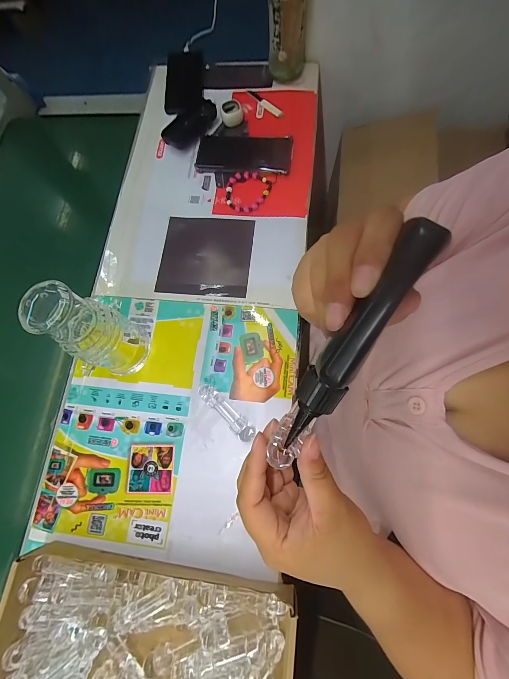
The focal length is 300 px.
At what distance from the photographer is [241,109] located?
53.1 cm

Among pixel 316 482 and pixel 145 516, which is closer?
pixel 316 482

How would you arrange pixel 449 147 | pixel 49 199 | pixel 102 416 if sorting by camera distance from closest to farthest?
pixel 102 416 < pixel 449 147 < pixel 49 199

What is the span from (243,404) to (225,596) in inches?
8.30

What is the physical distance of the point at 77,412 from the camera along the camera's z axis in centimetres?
43.1

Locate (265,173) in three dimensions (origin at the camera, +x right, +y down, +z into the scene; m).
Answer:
(0.018, -0.280, 0.510)

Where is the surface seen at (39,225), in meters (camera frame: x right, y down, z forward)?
(-0.539, -0.285, 0.753)

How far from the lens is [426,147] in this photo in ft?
2.180

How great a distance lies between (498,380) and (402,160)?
638mm

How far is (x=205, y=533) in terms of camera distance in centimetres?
37.6

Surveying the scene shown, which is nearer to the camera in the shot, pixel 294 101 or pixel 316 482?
pixel 316 482

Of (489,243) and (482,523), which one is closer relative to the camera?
(482,523)

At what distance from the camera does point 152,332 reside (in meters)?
0.461

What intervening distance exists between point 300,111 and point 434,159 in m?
0.364

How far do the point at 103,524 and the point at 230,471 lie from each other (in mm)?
176

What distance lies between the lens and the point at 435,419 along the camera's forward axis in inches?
9.66

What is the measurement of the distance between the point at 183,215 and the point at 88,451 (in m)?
0.392

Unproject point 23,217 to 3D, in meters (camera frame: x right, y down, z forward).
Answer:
(-0.554, -0.292, 0.723)

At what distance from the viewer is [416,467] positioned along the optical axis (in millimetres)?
247

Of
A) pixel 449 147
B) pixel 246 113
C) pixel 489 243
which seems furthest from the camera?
pixel 449 147

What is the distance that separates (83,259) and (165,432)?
0.644 metres

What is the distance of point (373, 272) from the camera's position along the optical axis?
14.4 centimetres

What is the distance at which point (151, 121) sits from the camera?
1.853ft
